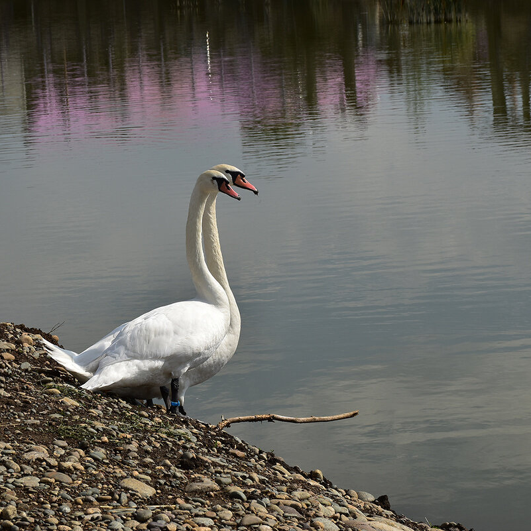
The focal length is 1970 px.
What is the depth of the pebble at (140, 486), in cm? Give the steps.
Edge pixels: (122, 480), (153, 495)
Real size ≈ 19.0 cm
Size in pixels = √((153 − 122)² + (495 − 480)²) = 34 px
Distance = focal length × real size ÷ size in pixels = 1970 × 19.0 ÷ 34 = 1100.9 cm
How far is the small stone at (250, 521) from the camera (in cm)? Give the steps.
Edge pixels: (238, 523), (262, 519)
Real size ≈ 12.4 cm
Size in pixels = √((262 − 238)² + (523 − 519)²) = 24 px
Distance = focal length × real size ÷ size in pixels = 1970 × 12.4 ÷ 24 = 1017.8 cm
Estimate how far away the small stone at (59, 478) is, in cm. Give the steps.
Edge pixels: (45, 473), (72, 481)
Real size ≈ 15.3 cm
Size in pixels = √((72 − 45)² + (481 − 473)²) = 28 px
Distance = focal length × real size ÷ size in pixels = 1970 × 15.3 ÷ 28 = 1076.5 cm
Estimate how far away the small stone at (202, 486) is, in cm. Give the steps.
Edge pixels: (184, 490), (218, 485)
Real size ≈ 19.6 cm
Size in pixels = √((218 − 184)² + (490 − 485)²) = 34 px
Distance = focal length × real size ÷ size in pixels = 1970 × 19.6 ÷ 34 = 1135.6 cm
